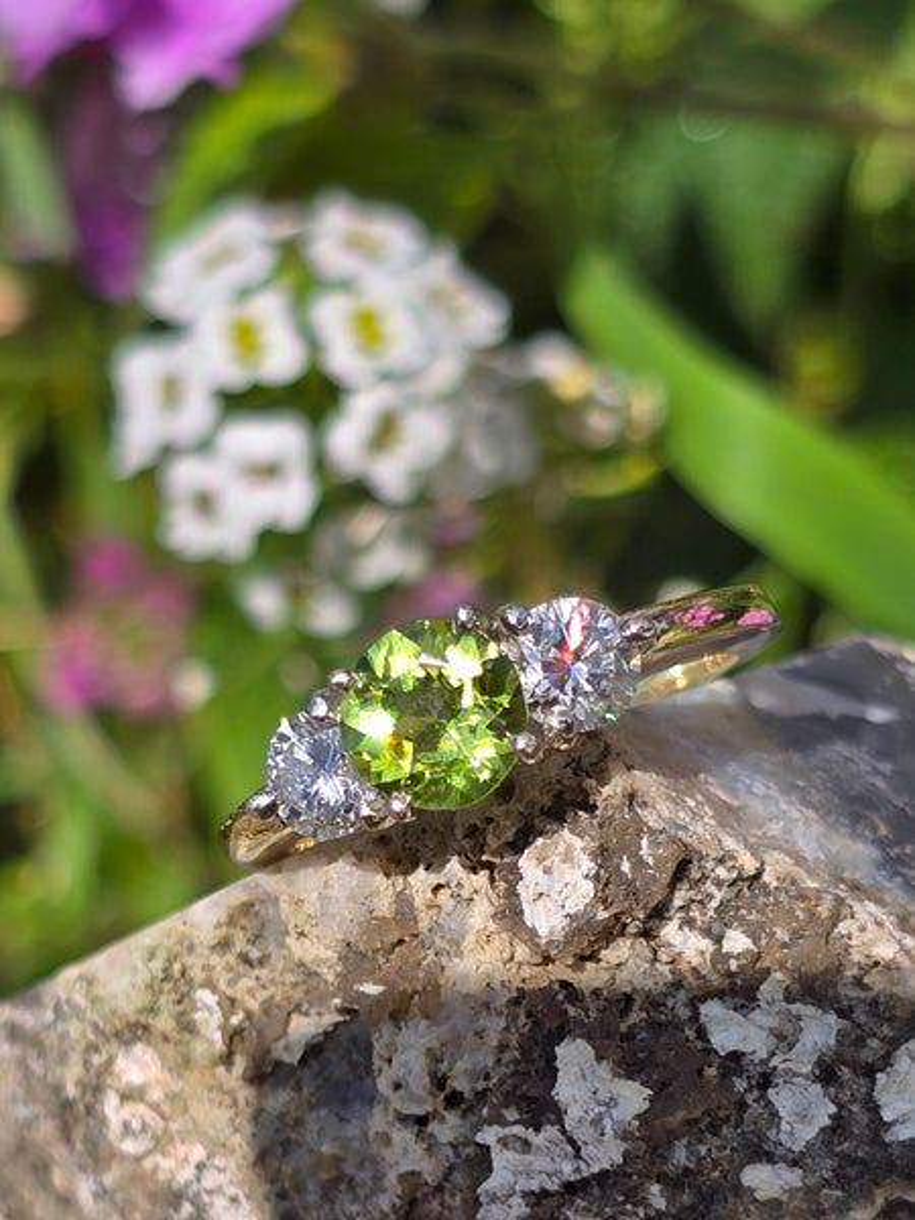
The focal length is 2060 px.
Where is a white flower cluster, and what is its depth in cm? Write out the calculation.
Position in the image: (332, 397)
Edge pixels: (116, 405), (621, 385)
Span in pixels = sqrt((621 - 116)^2 + (405 - 385)^2) = 505 px
True span: about 2.3 cm
Depth = focal length * true span / span in pixels = 2060 * 2.3 / 505 = 9.4 cm
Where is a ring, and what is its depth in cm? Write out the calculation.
Position in the image: (478, 708)
Edge pixels: (222, 830), (763, 594)
Span in pixels = sqrt((763 - 222)^2 + (830 - 594)^2) = 590 px
True span: about 1.9 cm
Depth = focal length * true span / span in pixels = 2060 * 1.9 / 590 = 6.6 cm
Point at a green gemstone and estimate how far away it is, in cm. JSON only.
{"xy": [434, 714], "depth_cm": 6.4}
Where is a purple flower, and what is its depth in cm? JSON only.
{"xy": [118, 635], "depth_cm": 10.9}
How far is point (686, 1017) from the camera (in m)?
0.062
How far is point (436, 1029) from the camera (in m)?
0.063
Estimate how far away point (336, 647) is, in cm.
10.1
